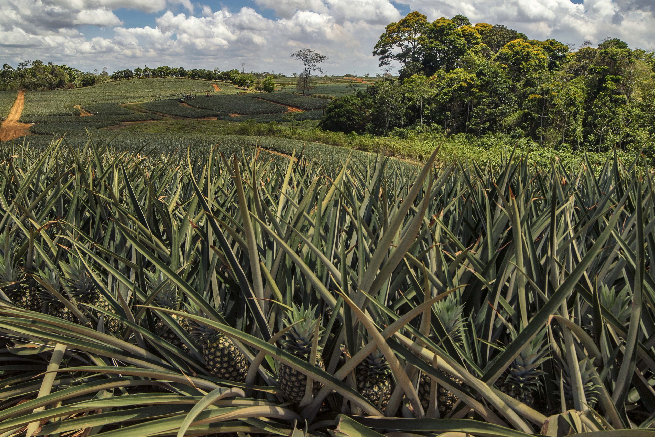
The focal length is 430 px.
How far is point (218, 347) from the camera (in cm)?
106.0
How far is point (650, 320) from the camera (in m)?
1.051
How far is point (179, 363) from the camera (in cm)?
106.8
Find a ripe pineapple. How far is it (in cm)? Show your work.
Position in the image: (454, 333)
Endpoints: (441, 416), (453, 295)
Apparent span = √((453 − 441)² + (416 − 295)²) = 122 px
Real span ≈ 29.8 cm
Depth = focal length × real span ÷ apparent span = 430 × 29.8 ÷ 122 = 105.0 cm
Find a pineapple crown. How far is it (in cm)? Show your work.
Position in the image: (528, 362)
Endpoints: (516, 386), (544, 330)
Apparent span = √((544 − 516)² + (386 − 330)²) = 63 px
Real span ≈ 15.2 cm
Depth = focal length × real span ÷ apparent span = 430 × 15.2 ÷ 63 = 103.7 cm
